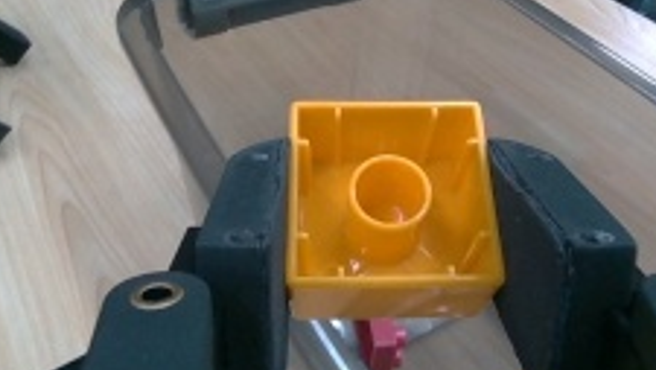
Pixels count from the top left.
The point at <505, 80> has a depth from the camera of 29.0 centimeters.
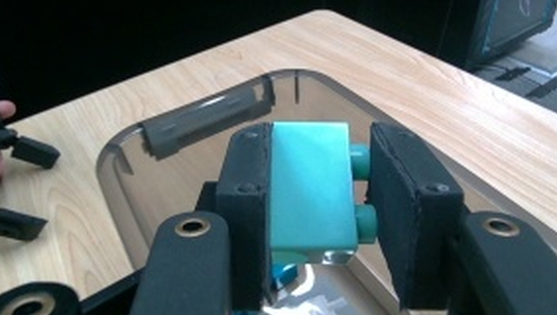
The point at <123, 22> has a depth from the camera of 109.7 centimeters.
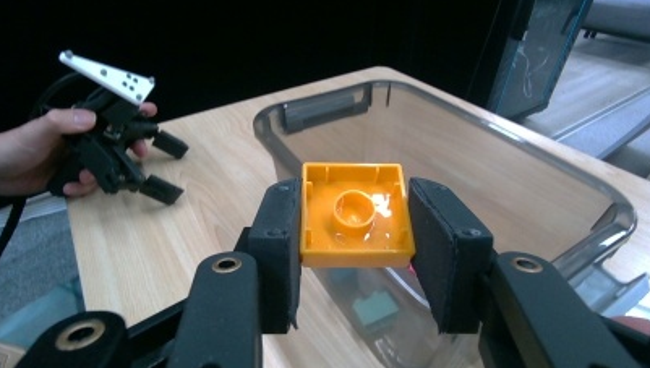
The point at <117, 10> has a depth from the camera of 91.1 centimeters.
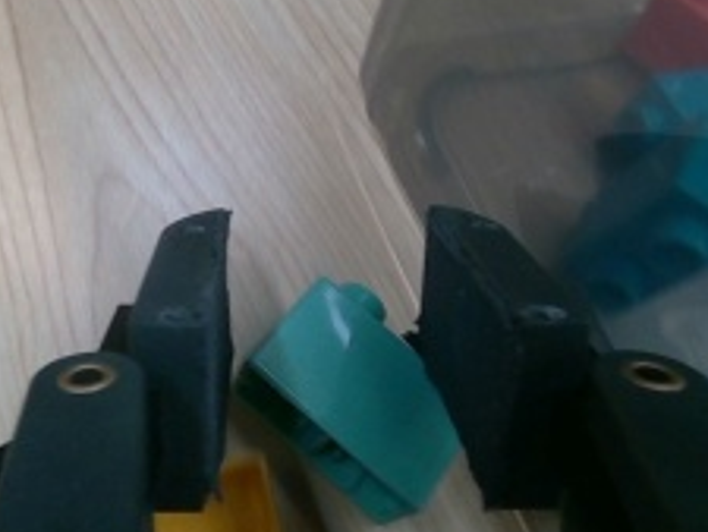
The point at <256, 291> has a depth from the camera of 11.8 centimeters.
